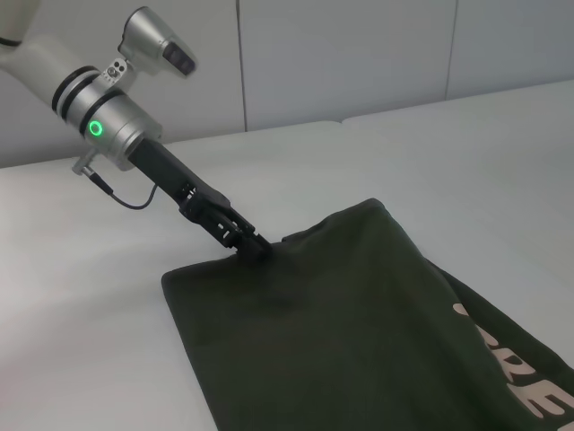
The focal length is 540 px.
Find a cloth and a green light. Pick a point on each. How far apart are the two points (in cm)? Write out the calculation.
Cloth: at (345, 334), depth ≈ 46.5 cm
Green light: at (96, 129), depth ≈ 48.2 cm
Offset across the image ≈ 28.1 cm
Depth offset = 48.2 − 46.5 = 1.7 cm
Distance = √(offset across the image² + depth offset²) = √(28.1² + 1.7²) = 28.2 cm
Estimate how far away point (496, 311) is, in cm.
48.7
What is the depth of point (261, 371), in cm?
43.0
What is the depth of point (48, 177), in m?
0.763
